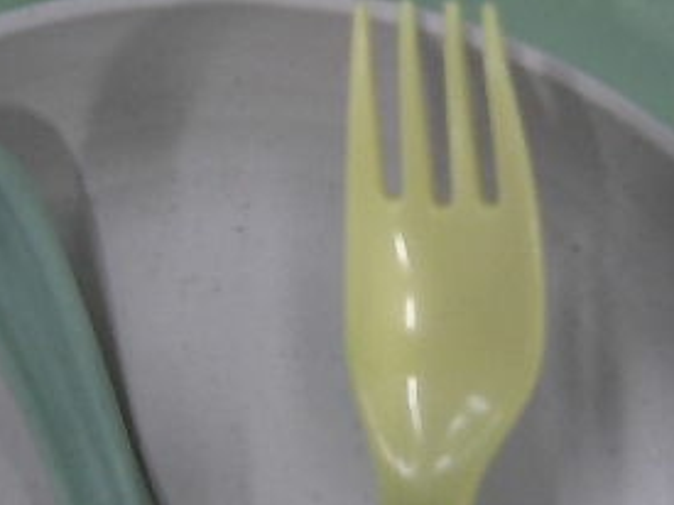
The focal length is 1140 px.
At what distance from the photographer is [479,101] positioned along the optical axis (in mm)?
164

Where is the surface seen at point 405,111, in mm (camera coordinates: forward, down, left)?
(160, -20, -10)

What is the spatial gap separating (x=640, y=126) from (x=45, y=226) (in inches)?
3.46

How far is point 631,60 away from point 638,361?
0.157 feet

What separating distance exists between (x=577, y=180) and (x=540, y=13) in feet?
0.092

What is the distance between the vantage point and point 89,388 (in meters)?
0.178

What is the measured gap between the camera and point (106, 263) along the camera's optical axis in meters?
0.179

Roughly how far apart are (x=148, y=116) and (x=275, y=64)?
2.1cm

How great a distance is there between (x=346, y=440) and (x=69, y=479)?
45 mm

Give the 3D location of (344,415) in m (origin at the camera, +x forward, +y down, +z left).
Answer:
(0.185, 0.027, -0.001)

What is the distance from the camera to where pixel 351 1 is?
156 mm

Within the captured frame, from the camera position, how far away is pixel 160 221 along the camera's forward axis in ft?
0.586

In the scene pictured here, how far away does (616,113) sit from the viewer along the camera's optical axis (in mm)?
160

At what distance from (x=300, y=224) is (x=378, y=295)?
0.085 feet

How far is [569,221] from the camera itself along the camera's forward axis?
177mm

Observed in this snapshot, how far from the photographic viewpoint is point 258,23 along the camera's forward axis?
15.8 cm

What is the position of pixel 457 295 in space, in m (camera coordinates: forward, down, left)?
(0.157, 0.006, -0.017)

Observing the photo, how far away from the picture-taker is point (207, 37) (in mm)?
160
